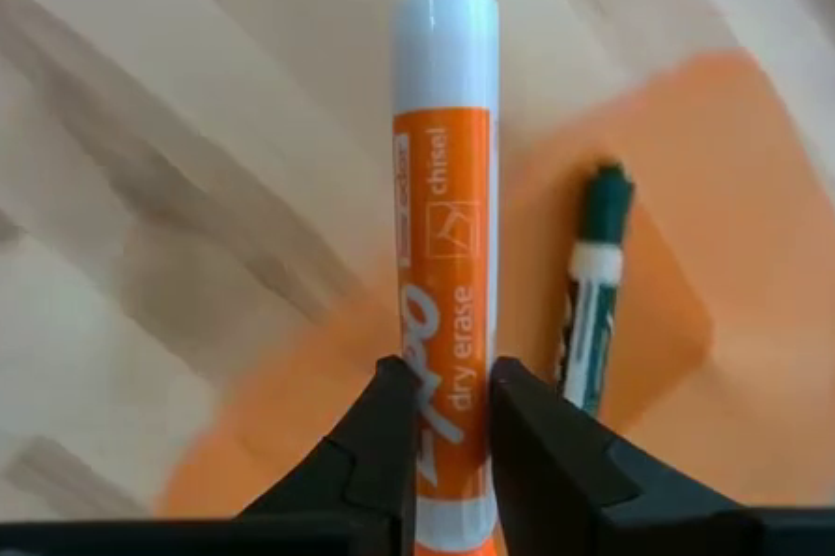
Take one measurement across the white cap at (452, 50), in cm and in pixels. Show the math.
Real size ~ 1.6 cm
Opposite edges: (395, 50), (497, 50)
Apparent size = 497 - 395 = 102 px
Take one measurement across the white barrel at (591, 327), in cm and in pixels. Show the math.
Real size ~ 1.6 cm
Opposite edges: (564, 325), (612, 330)
Apparent size = sqrt((612 - 564)**2 + (330 - 325)**2) = 48 px
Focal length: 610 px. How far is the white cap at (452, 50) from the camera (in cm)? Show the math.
Distance from the camera = focal length * real size / apparent size = 610 * 1.6 / 102 = 9.6 cm
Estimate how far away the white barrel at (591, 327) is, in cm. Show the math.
Distance from the camera = focal length * real size / apparent size = 610 * 1.6 / 48 = 20.3 cm
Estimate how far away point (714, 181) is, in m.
0.230
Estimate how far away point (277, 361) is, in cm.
20.0
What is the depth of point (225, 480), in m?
0.202
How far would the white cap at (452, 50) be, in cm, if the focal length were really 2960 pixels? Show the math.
Distance from the camera = focal length * real size / apparent size = 2960 * 1.6 / 102 = 46.4 cm
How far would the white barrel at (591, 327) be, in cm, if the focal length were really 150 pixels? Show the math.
Distance from the camera = focal length * real size / apparent size = 150 * 1.6 / 48 = 5.0 cm
